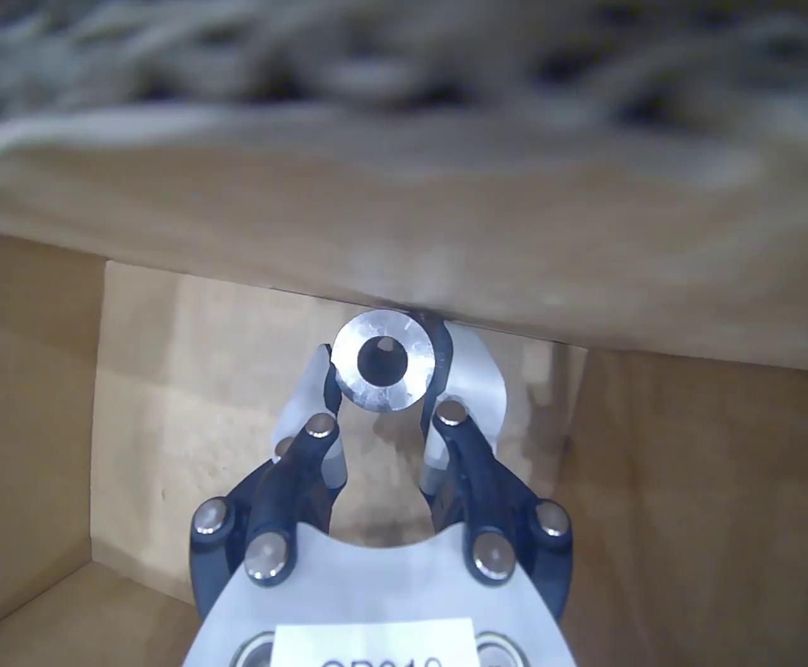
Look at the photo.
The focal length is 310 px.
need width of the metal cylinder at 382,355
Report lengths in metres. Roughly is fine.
My estimate is 0.04 metres.
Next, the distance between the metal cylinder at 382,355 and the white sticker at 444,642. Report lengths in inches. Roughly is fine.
That's roughly 3 inches.
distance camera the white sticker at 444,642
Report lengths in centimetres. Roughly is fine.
It's about 5 centimetres away.
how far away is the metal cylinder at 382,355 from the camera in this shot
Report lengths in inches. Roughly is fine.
Somewhere near 5 inches.
